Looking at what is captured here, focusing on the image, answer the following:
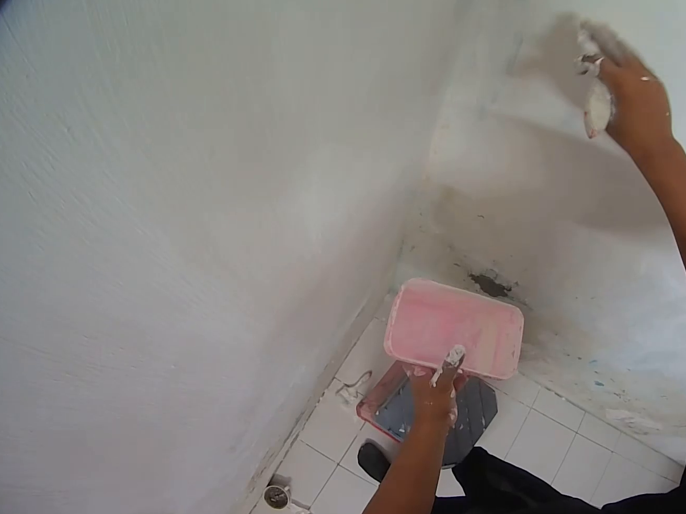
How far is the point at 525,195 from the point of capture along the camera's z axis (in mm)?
503

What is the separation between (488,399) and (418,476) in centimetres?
54.0

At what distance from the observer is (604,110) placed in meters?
0.18

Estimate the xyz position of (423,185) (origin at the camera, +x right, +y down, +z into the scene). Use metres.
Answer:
(0.171, -0.157, 0.671)

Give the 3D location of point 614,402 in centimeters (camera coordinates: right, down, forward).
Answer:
(104.8, 57.4, 83.3)

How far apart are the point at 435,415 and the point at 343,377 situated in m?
0.91

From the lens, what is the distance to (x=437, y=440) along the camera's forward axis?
34.7 cm

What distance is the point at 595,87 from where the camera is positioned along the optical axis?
18.2 cm

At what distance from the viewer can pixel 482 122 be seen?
1.476 feet

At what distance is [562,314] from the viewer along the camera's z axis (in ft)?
2.24

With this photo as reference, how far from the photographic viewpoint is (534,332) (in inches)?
33.69

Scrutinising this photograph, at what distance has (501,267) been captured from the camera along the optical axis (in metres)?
0.71

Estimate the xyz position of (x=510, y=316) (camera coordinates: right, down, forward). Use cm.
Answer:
(24.3, 8.6, 42.0)

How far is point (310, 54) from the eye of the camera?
32.7 cm
